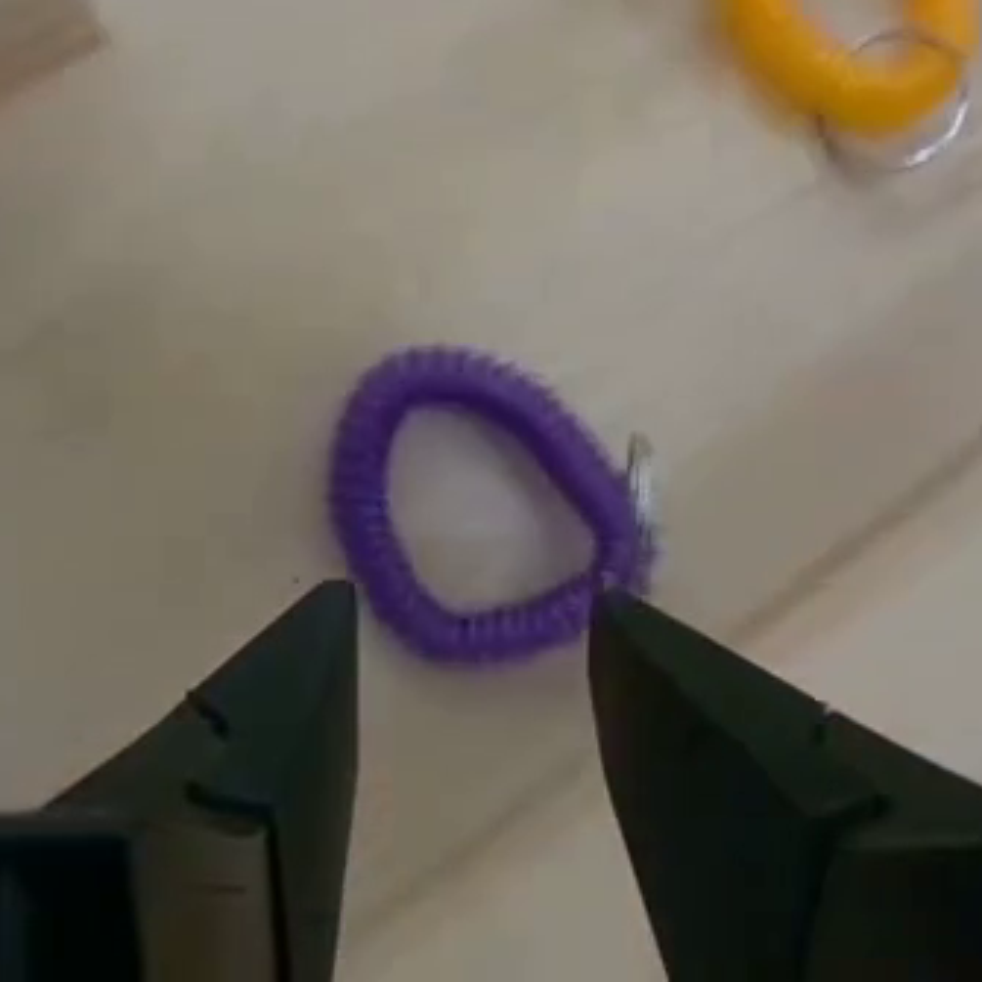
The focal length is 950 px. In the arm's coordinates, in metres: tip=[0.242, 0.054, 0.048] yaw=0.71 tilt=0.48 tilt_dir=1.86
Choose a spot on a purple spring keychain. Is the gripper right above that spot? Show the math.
Purple spring keychain: pixel (479, 537)
Going straight down, the gripper lands at: (406, 602)
Error right in the picture ≈ 0.013 m
Error up in the picture ≈ 0.010 m
Picture right, in the arm's axes = (cos(yaw), sin(yaw)) = (cos(0.71), sin(0.71)) = (0.758, 0.652)
Picture up, in the arm's axes = (-sin(yaw), cos(yaw)) = (-0.652, 0.758)
Move = error right × picture right + error up × picture up = 0.013 × (0.758, 0.652) + 0.010 × (-0.652, 0.758) = (0.003, 0.016) m
Goal = tip + move = (0.242, 0.054) + (0.003, 0.016) = (0.245, 0.070) m
Distance to move = √(0.003² + 0.016²) = 0.016 m
Lined up (within 0.02 m)? 0.016 < 0.02, so yes
